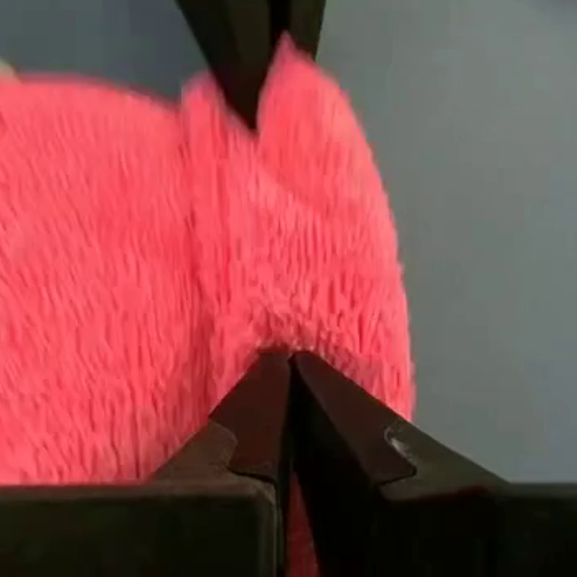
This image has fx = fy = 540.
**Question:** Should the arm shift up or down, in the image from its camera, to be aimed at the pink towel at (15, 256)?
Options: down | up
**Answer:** up

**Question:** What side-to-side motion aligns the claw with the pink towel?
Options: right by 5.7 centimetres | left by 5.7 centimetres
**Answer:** left by 5.7 centimetres

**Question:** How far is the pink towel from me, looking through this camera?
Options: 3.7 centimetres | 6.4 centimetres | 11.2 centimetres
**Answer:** 11.2 centimetres

